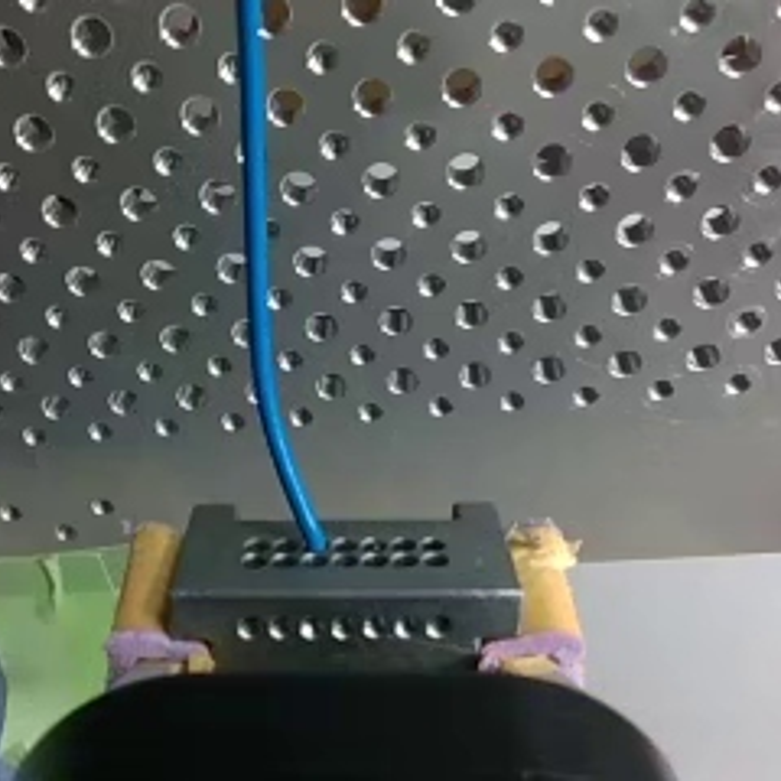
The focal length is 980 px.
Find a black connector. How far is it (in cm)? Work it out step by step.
Position in the image: (333, 590)
Edges: (174, 587), (515, 587)
Size in pixels = 515 - 174 = 341 px
True size ~ 3.6 cm
Distance = focal length * true size / size in pixels = 980 * 3.6 / 341 = 10.3 cm
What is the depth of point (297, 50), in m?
0.21
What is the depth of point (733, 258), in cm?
24.3
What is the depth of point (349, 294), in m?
0.26
